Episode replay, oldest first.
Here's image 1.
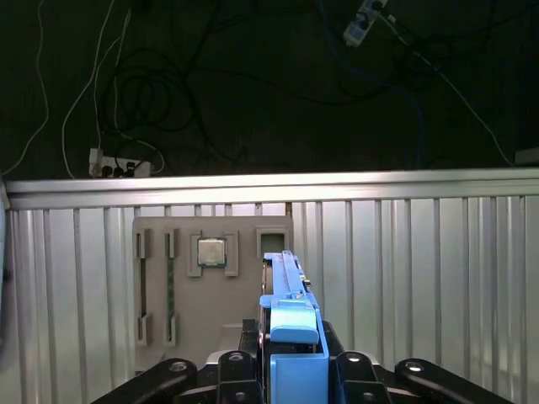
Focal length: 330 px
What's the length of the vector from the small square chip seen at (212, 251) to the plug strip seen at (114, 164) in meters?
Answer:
0.98
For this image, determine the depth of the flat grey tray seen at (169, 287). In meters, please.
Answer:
0.42
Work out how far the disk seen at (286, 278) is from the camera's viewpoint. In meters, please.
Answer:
0.18
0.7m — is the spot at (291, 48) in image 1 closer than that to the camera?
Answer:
no
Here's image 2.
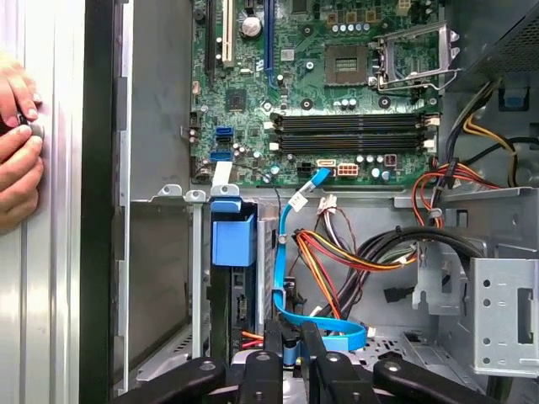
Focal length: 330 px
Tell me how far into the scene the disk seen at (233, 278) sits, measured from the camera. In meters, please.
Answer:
0.20
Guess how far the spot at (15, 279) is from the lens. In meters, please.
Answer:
0.39
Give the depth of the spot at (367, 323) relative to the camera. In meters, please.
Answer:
0.33
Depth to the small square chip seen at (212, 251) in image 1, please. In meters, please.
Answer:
0.42
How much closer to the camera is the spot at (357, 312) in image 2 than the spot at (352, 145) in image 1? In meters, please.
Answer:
0.96
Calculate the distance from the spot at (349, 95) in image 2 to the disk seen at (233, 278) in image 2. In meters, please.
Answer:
0.22
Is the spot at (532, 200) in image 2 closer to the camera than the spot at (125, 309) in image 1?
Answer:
yes
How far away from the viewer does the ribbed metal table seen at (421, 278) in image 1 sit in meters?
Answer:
0.45
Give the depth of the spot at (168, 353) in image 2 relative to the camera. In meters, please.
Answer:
0.24
